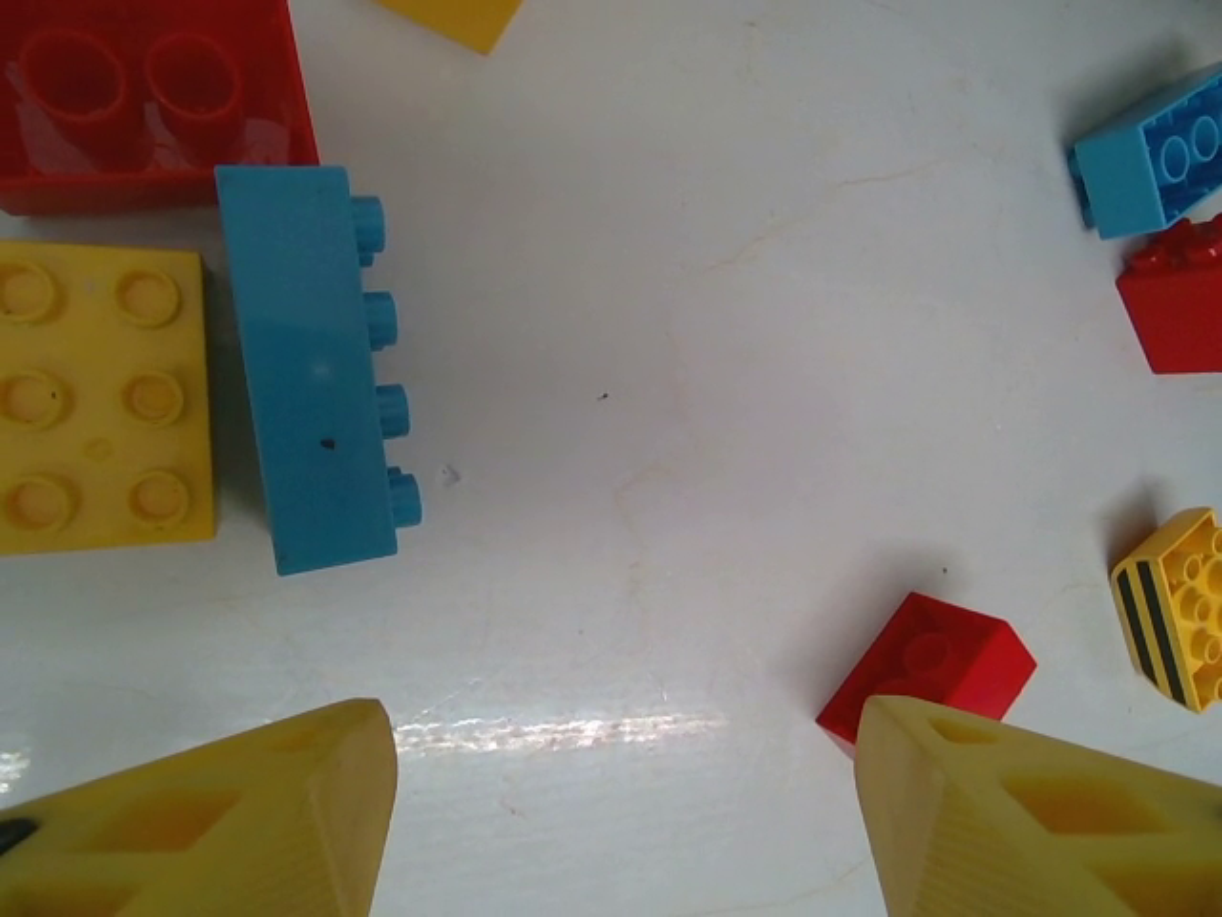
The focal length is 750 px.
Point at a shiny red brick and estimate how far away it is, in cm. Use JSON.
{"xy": [153, 96], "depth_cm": 11.3}
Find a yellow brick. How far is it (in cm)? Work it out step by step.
Pixel: (96, 392)
Endpoints: (108, 247), (108, 547)
Apparent size = 547 − 247 = 300 px
True size ≈ 4.7 cm
Depth = focal length × true size / apparent size = 750 × 4.7 / 300 = 11.8 cm
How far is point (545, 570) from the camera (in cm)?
17.0
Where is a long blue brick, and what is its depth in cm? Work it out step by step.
Pixel: (316, 373)
Endpoints: (294, 166), (350, 562)
Apparent size = √((350 − 294)² + (562 − 166)²) = 400 px
True size ≈ 6.2 cm
Depth = focal length × true size / apparent size = 750 × 6.2 / 400 = 11.6 cm
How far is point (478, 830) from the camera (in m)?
0.169
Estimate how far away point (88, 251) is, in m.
0.113
